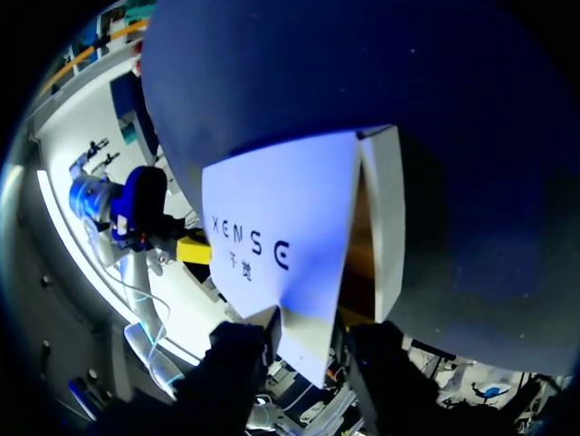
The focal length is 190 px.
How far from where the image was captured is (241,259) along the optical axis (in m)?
0.15

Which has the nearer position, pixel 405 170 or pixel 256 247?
pixel 405 170

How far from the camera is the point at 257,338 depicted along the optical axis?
71 mm

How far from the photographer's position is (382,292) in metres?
0.09

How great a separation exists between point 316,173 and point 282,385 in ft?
21.75

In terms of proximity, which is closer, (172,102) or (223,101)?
(223,101)

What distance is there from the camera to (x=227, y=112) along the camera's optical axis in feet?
0.58

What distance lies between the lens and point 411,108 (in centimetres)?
7.0

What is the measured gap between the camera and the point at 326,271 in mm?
85

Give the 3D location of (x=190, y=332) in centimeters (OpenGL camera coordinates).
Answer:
(-195.7, -211.0, -283.9)

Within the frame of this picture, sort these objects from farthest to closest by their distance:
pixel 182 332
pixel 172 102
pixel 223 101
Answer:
pixel 182 332, pixel 172 102, pixel 223 101

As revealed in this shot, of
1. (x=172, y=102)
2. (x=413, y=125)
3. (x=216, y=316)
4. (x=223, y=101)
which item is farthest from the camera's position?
(x=216, y=316)

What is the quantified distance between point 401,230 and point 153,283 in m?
3.58

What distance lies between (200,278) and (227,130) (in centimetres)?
182.3

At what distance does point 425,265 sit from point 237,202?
0.15 meters

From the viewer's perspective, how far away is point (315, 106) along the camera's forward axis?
11.0cm

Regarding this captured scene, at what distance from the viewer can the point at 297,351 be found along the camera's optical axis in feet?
0.37

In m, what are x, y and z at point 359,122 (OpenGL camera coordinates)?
(0.039, 0.056, -0.096)

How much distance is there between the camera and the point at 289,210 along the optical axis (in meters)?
0.10

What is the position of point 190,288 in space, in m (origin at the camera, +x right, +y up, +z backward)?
(-1.822, -1.214, -2.973)

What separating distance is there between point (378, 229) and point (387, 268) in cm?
2.8

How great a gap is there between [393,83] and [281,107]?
85 millimetres

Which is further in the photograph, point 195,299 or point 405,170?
point 195,299
